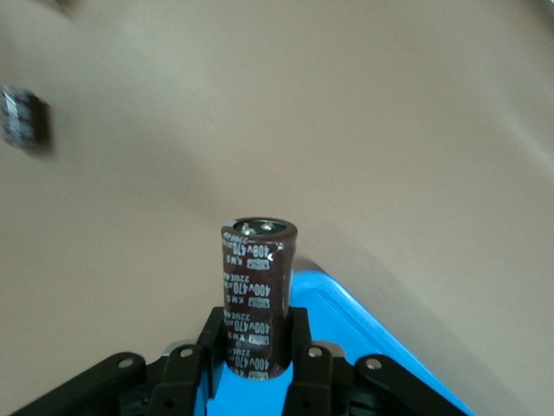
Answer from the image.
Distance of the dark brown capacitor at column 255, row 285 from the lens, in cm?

12.7 centimeters

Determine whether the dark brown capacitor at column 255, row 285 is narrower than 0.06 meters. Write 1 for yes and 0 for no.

1

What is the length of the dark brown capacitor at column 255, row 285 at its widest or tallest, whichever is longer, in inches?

2.6 inches

